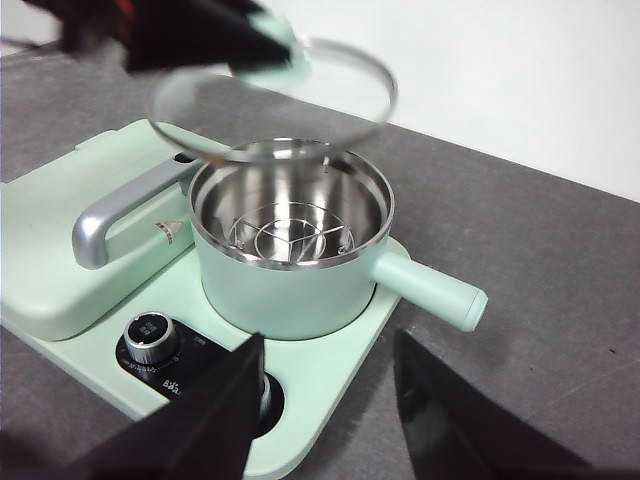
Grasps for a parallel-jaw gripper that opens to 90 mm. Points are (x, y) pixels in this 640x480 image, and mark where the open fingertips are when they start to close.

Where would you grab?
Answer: [[114, 322], [194, 365]]

